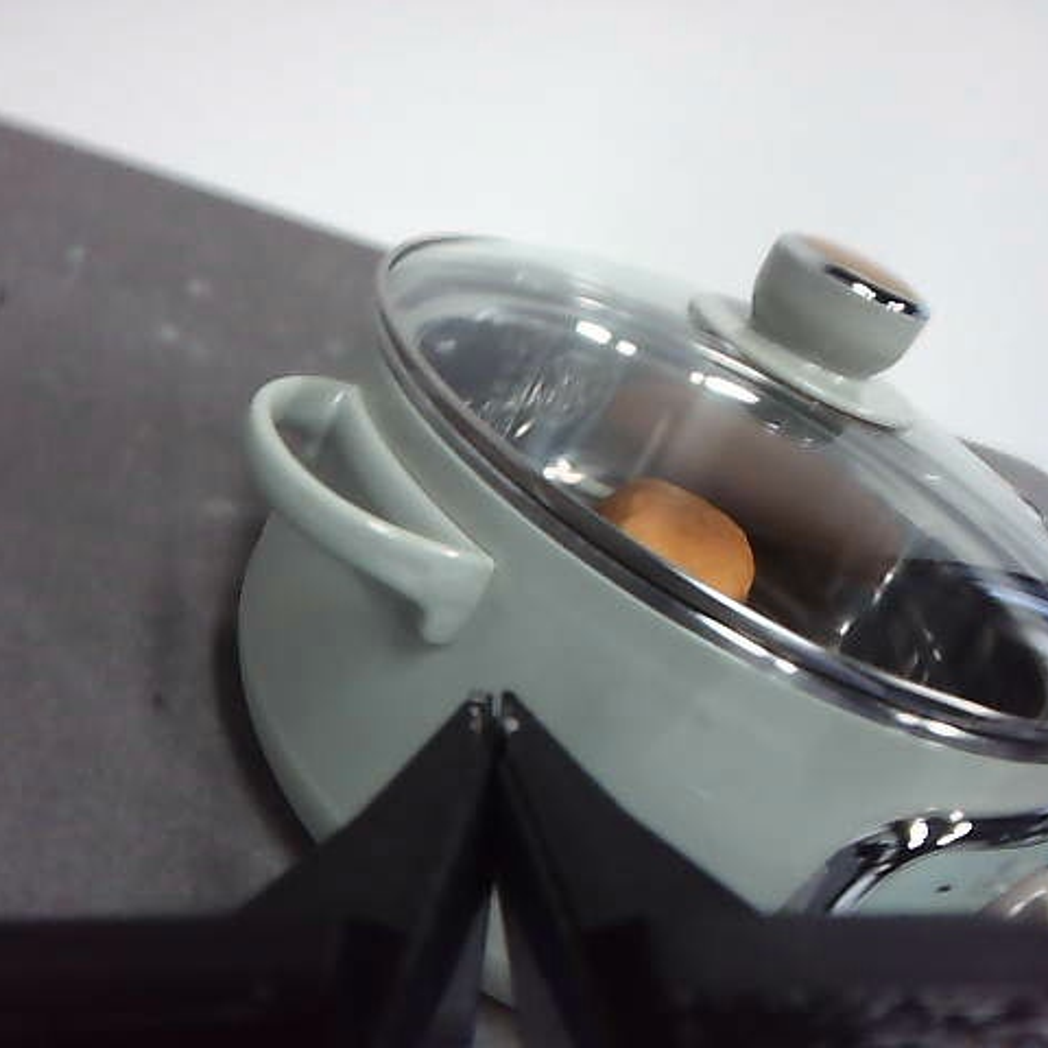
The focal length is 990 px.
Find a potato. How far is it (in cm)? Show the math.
Pixel: (677, 540)
Edge pixels: (621, 491), (753, 572)
Size in pixels = sqrt((753 - 621)^2 + (572 - 491)^2) = 155 px
Physical size ≈ 5.2 cm
Depth = focal length * physical size / size in pixels = 990 * 5.2 / 155 = 33.2 cm
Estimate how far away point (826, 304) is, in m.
0.255
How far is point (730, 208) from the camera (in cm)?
83.6
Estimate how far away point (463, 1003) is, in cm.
10.5
